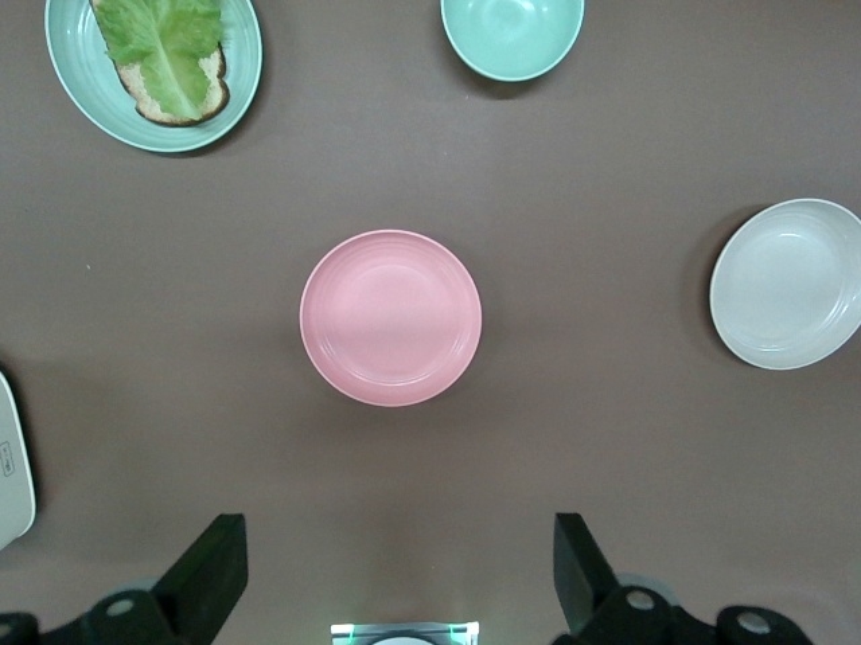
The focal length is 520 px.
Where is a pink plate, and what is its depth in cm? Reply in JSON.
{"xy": [392, 319], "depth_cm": 59.0}
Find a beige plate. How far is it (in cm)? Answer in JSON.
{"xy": [790, 282], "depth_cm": 59.8}
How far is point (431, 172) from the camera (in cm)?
55.8
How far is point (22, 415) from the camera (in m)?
0.596
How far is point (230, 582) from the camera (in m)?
0.139
